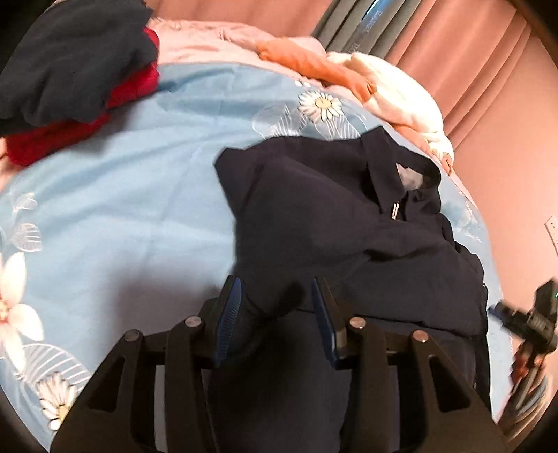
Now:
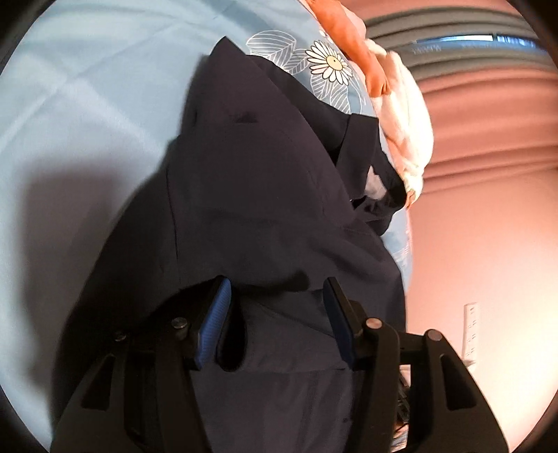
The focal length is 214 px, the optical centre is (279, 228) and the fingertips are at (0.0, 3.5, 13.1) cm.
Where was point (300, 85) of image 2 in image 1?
[311, 140]
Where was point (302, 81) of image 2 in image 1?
[311, 134]
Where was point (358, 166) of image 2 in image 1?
[388, 171]
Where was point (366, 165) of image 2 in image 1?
[393, 167]
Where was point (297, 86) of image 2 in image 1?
[310, 142]
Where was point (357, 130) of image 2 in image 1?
[371, 145]
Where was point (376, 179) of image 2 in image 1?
[408, 171]
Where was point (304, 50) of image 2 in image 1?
[296, 108]
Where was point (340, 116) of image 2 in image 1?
[354, 143]
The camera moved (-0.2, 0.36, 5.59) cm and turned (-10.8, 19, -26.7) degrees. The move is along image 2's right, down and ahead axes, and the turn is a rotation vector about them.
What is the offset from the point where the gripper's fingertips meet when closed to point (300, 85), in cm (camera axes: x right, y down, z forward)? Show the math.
In image 1: (311, 140)
Lens distortion: too large to triangulate
Depth by eye ≈ 20.8 cm
Right of the camera ≈ 2.4 cm
Down from the camera ≈ -16.6 cm
Offset = (right, down, depth) − fingertips = (2.4, -16.6, 20.8) − (0.0, 3.5, 13.1) = (2.4, -20.1, 7.7) cm
Would the fingertips close on that exact spot? no
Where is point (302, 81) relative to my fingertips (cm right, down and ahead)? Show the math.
In image 1: (311, 134)
Lens distortion: too large to triangulate
Depth by eye ≈ 22.2 cm
Right of the camera ≈ 2.9 cm
Down from the camera ≈ -18.6 cm
Offset = (right, down, depth) − fingertips = (2.9, -18.6, 22.2) − (0.0, 3.5, 13.1) = (2.9, -22.1, 9.1) cm
Would the fingertips close on that exact spot? no
